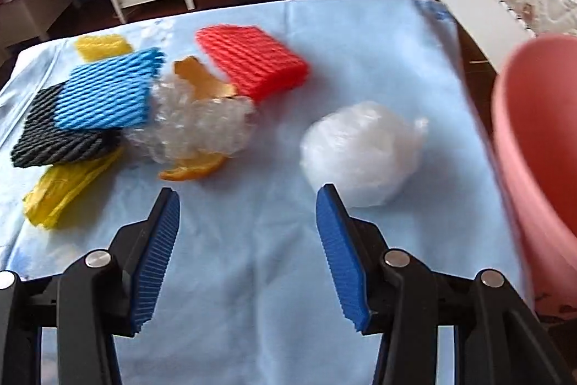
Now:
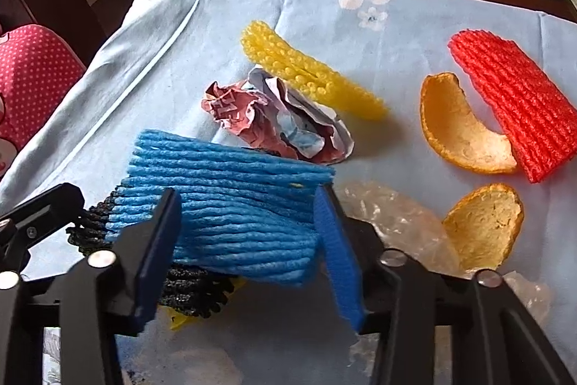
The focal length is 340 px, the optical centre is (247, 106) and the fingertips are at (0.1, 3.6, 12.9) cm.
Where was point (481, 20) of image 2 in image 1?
[236, 19]
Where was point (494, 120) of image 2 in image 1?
[226, 76]
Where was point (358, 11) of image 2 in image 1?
[154, 37]
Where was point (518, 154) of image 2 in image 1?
[238, 89]
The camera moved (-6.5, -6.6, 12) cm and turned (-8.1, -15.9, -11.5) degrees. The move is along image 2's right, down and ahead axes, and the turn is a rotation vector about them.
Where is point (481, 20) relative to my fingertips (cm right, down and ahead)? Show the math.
Match in image 1: (236, 19)
Lens distortion: too large to triangulate
Depth by eye ~ 20.2 cm
Right of the camera ~ 17.3 cm
Down from the camera ~ -6.3 cm
From the fingertips = (right, down, depth) - fingertips = (17.3, -6.3, 20.2) - (0.1, 3.6, 12.9) = (17.2, -9.9, 7.3) cm
Would the fingertips close on that exact spot? no
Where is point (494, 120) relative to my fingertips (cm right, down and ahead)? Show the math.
Match in image 1: (226, 76)
Lens distortion: too large to triangulate
Depth by eye ~ 15.6 cm
Right of the camera ~ 14.1 cm
Down from the camera ~ 0.8 cm
From the fingertips = (right, down, depth) - fingertips = (14.1, 0.8, 15.6) - (0.1, 3.6, 12.9) = (14.0, -2.8, 2.7) cm
Would the fingertips close on that exact spot? no
